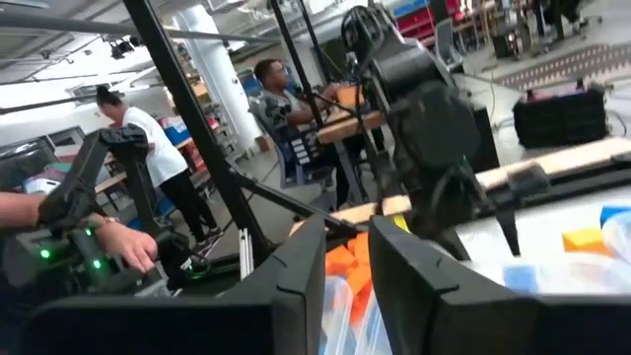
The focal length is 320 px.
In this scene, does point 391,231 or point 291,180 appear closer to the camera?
point 391,231

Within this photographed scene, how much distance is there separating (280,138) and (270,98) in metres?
0.273

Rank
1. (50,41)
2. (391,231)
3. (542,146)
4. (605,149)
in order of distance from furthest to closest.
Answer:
(50,41)
(542,146)
(605,149)
(391,231)

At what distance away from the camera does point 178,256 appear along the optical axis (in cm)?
75.9

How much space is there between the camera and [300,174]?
214.1cm

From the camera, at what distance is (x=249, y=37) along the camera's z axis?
5.228m

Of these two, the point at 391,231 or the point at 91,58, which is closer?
the point at 391,231

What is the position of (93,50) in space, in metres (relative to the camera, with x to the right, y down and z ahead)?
(-3.377, -1.909, 4.823)

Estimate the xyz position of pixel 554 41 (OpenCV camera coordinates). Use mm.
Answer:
(3527, -1969, 4644)

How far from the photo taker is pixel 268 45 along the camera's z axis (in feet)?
17.647

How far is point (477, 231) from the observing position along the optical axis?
549mm

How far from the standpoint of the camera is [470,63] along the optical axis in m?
5.072

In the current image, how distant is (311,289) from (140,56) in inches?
238.42

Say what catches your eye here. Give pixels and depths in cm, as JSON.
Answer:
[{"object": "orange block", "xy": [347, 258], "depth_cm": 56.7}]

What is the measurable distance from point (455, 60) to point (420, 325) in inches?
206.31

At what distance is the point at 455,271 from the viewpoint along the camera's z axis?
6.6cm

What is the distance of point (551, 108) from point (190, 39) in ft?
14.566

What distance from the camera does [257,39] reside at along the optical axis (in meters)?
5.284
